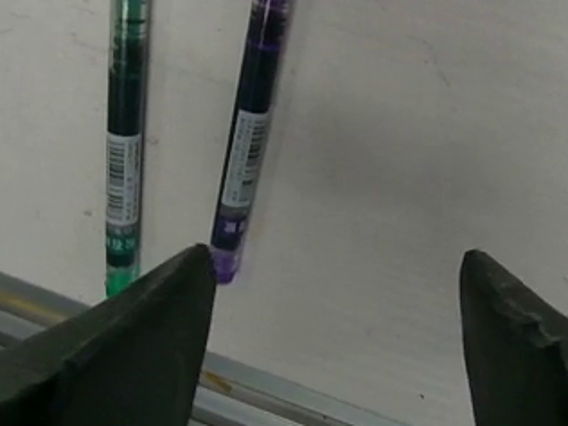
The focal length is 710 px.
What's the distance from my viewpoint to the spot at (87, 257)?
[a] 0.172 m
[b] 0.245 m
[b]
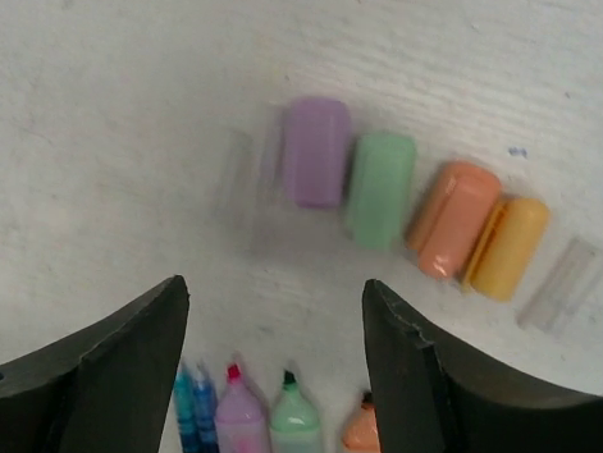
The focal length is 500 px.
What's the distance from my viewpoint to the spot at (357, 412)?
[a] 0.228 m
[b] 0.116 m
[a]
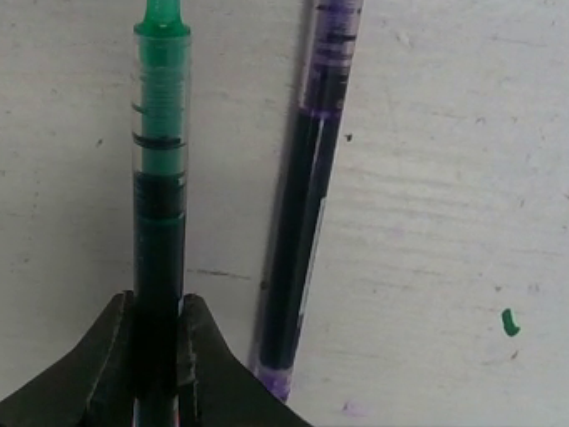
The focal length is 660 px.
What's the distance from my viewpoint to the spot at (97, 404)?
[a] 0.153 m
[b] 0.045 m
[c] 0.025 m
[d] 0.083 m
[d]
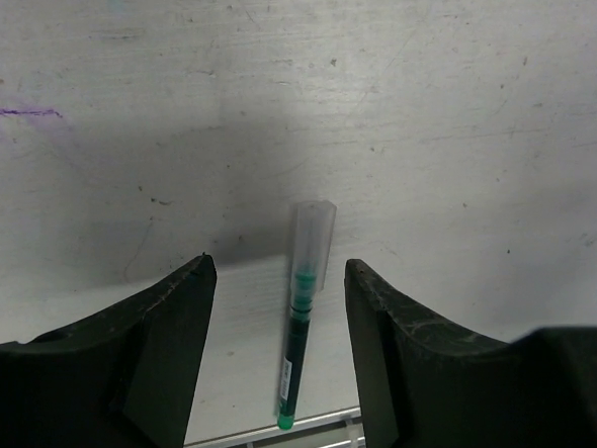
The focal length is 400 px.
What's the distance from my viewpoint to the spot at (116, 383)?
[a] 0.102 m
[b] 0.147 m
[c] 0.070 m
[c]
